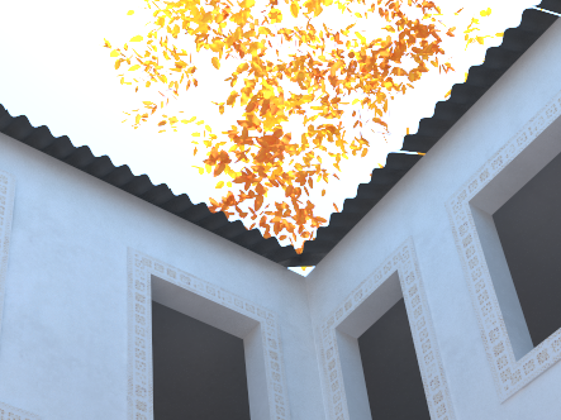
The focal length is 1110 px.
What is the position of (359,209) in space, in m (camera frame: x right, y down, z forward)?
(0.40, 0.01, 5.92)

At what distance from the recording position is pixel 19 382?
4.30 m

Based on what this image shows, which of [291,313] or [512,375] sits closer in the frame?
[512,375]

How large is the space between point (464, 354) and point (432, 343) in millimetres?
226

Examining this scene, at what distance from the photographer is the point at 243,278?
5.78m

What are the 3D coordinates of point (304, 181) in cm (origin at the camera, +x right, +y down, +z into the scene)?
(21, -24, 1033)

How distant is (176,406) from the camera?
22.2ft

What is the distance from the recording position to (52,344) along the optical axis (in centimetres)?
457

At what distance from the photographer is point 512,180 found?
516cm

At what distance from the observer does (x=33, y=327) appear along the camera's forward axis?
457 cm

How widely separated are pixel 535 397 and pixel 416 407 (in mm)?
2738

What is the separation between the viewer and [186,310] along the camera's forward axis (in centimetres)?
549

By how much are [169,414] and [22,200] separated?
2221mm

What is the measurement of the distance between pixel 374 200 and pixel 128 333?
5.57 ft

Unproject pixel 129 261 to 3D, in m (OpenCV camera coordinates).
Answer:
(-0.71, 0.24, 5.27)

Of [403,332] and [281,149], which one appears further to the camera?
[281,149]

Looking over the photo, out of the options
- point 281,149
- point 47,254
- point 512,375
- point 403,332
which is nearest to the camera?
point 512,375

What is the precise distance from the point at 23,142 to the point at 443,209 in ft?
6.76

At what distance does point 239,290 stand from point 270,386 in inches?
24.0

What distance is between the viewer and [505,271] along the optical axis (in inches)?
196

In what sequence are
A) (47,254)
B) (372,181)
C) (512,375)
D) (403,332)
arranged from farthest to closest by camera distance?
(403,332) → (372,181) → (47,254) → (512,375)

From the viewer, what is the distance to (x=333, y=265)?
5.96 meters
